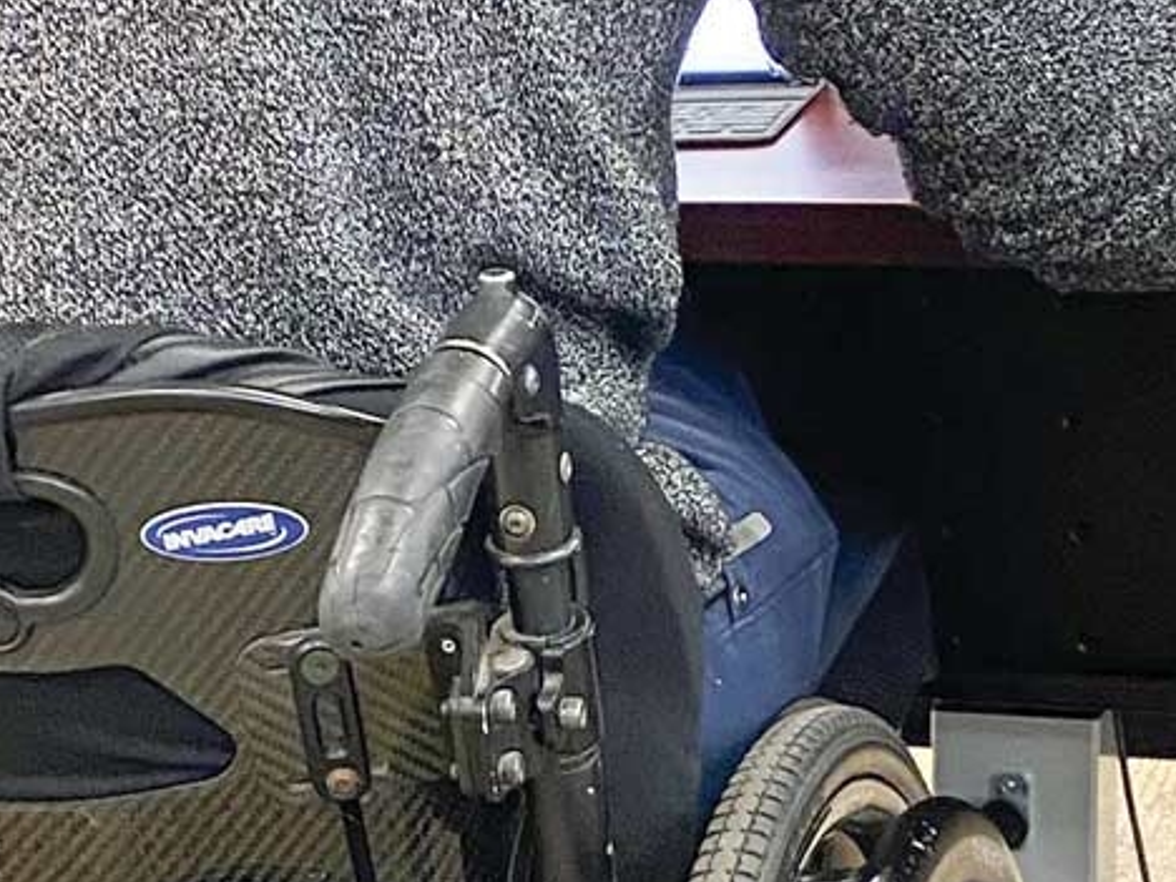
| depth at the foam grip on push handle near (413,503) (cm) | 161.0 |
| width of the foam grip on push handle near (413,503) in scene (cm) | 3.8 |
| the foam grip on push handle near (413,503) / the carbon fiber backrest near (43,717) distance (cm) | 23.8 |
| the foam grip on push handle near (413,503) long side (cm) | 11.2 |
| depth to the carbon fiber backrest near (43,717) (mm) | 1792 |
